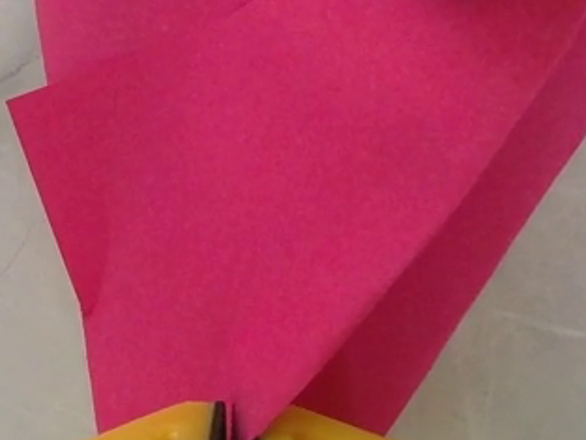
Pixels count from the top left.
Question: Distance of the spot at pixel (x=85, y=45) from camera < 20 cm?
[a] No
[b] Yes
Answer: [b]

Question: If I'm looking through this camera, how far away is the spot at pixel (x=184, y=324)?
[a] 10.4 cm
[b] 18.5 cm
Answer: [a]

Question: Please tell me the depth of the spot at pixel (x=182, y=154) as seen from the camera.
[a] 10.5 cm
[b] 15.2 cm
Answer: [a]

